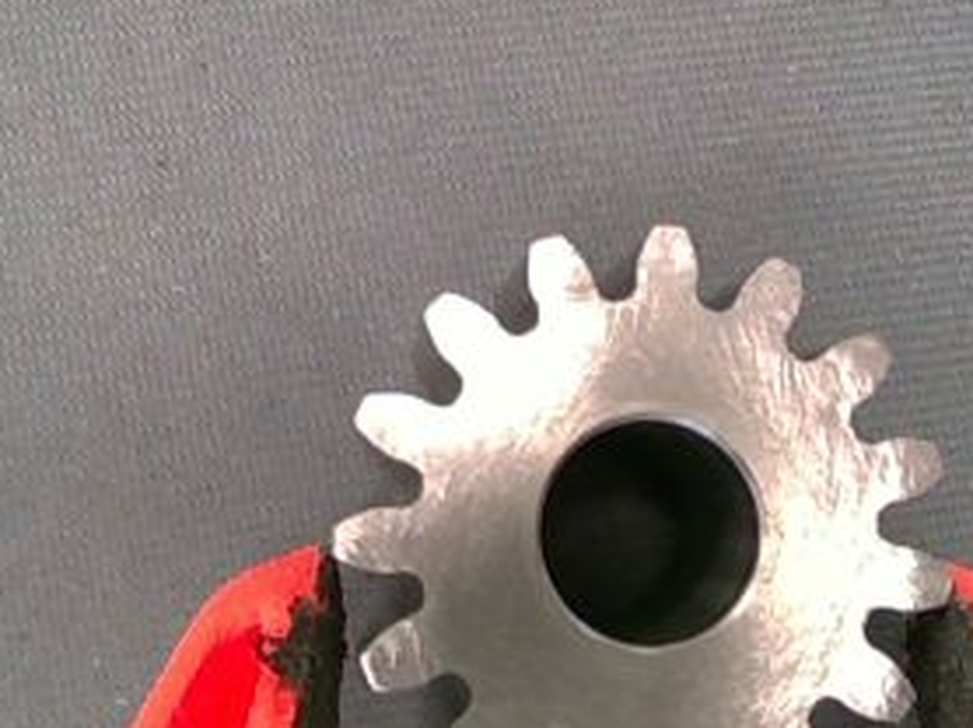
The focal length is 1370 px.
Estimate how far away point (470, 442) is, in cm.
9.8
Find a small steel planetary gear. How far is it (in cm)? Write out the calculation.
Position in the image: (638, 537)
Edge pixels: (369, 680), (854, 438)
Span in pixels = √((854 − 369)² + (680 − 438)²) = 542 px
Real span ≈ 3.8 cm
Distance = focal length × real span / span in pixels = 1370 × 3.8 / 542 = 9.6 cm
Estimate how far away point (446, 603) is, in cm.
9.5
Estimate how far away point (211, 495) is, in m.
0.108
